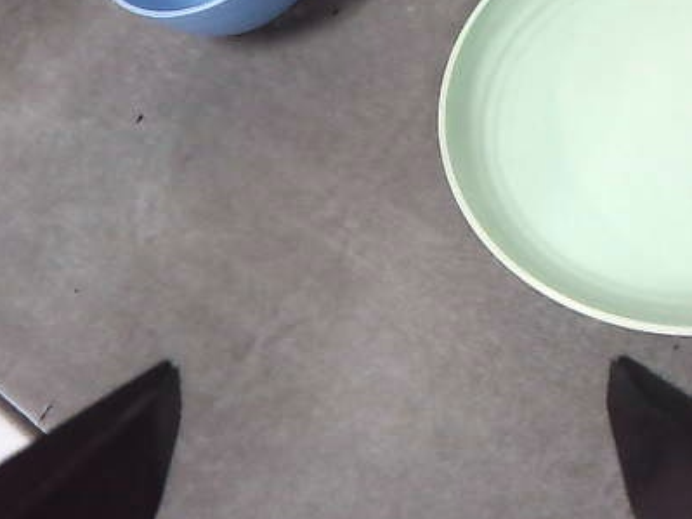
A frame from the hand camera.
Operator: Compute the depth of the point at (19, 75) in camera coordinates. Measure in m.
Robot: ~0.471 m
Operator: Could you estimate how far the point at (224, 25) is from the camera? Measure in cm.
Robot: ~39.0 cm
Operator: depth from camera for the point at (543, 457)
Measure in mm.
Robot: ~307 mm
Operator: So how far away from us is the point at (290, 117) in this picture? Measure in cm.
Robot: ~39.7 cm
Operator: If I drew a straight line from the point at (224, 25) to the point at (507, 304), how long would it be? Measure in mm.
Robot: ~198 mm
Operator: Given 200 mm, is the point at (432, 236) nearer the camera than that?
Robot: no
